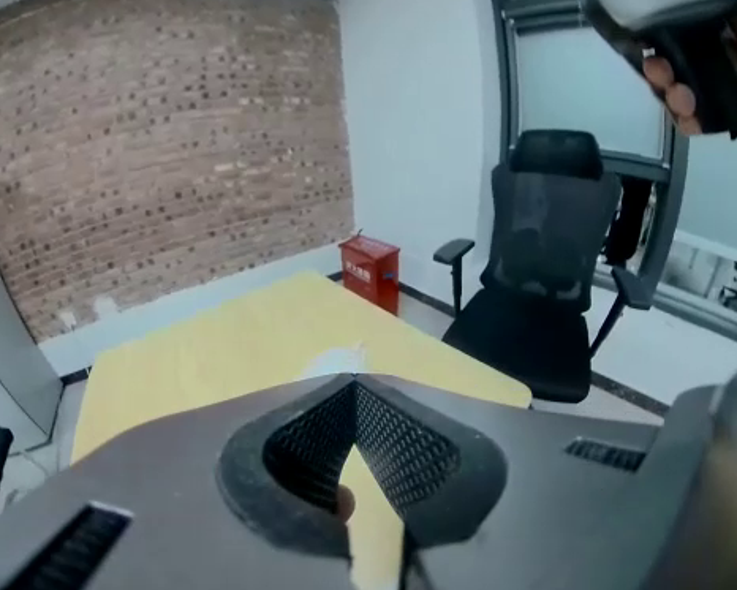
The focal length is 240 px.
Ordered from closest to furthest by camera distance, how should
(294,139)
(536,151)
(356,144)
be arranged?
(536,151), (294,139), (356,144)

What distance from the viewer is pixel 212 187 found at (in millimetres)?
1186

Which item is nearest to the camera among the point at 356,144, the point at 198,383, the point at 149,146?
the point at 198,383

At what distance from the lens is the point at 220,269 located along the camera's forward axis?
143.3cm

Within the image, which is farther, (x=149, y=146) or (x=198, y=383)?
(x=149, y=146)

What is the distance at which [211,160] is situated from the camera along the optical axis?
1.11 meters

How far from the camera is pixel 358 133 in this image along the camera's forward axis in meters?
1.53

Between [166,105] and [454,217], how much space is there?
1774 millimetres

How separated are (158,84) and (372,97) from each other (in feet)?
4.38

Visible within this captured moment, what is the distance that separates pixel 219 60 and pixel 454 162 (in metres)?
1.52

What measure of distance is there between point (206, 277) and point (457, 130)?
1749mm

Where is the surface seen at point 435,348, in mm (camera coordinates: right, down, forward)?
(107, 87, 379)

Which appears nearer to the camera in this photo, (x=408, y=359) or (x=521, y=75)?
(x=408, y=359)

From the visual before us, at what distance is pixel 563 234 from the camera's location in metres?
0.75

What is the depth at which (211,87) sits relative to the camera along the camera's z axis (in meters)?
0.90

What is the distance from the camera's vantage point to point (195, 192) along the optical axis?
113.1 centimetres

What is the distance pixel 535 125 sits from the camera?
971mm

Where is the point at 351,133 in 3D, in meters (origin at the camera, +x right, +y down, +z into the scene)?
(-0.117, -1.236, 1.578)

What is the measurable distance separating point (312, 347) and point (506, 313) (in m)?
0.83

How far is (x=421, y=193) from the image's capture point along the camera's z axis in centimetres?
137.3

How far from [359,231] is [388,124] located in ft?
2.94

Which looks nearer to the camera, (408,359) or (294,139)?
(408,359)

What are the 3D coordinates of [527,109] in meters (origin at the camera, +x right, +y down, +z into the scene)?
(0.909, -0.983, 0.953)
